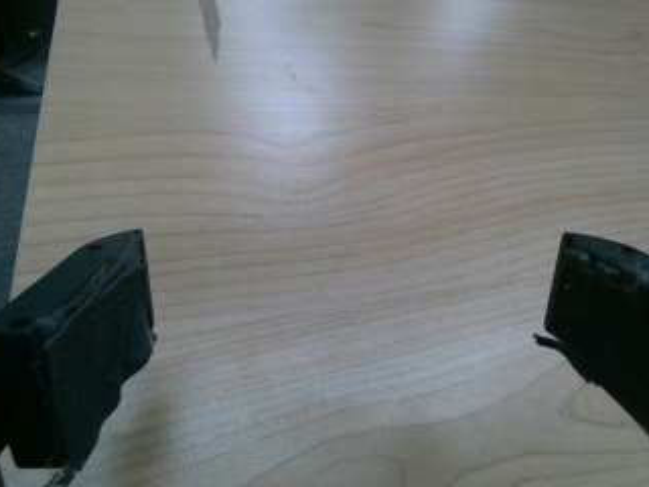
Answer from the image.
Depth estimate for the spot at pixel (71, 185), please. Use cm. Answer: 14.3 cm
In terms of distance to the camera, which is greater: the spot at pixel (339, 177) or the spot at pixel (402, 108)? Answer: The spot at pixel (402, 108)
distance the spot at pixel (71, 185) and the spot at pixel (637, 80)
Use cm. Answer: 31.5 cm
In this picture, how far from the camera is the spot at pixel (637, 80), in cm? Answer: 27.4 cm
